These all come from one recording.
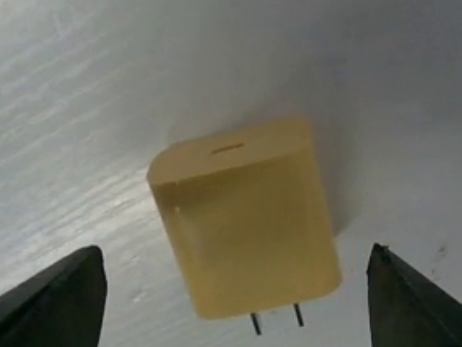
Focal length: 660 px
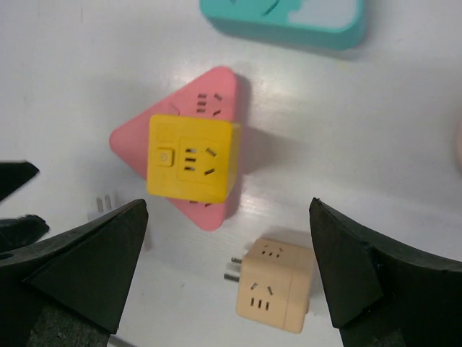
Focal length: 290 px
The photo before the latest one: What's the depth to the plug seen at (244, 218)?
0.162 metres
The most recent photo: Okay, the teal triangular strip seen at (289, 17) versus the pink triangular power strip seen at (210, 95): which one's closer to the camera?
the teal triangular strip
